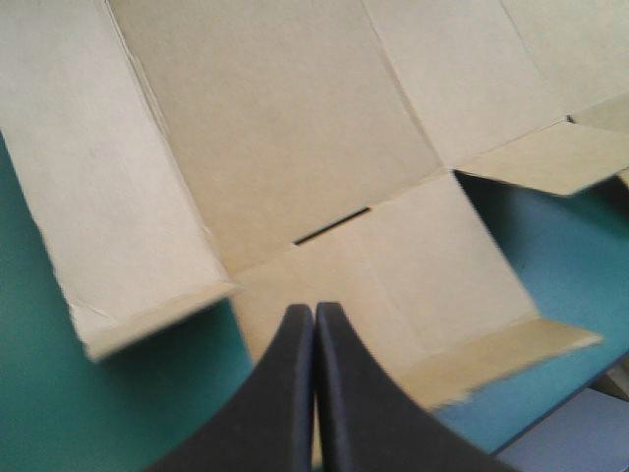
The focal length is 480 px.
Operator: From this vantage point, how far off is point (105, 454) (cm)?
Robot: About 30.9 centimetres from the camera.
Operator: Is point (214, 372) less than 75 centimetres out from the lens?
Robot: Yes.
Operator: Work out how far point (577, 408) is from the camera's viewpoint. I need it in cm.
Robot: The camera is 31.4 centimetres from point (577, 408).
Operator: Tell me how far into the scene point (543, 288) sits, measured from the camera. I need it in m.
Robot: Its depth is about 0.346 metres.
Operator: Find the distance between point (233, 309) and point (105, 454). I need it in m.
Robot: ~0.117 metres
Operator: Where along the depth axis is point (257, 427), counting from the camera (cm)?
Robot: About 6.9 centimetres.
